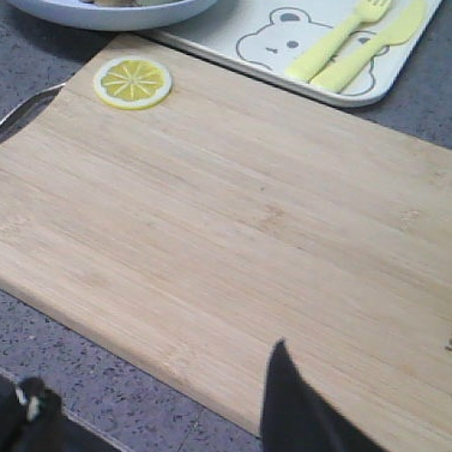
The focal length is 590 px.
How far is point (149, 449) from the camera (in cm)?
29.6
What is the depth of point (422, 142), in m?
0.402
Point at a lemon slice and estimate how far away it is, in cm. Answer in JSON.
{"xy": [133, 82], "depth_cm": 43.4}
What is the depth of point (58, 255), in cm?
34.7
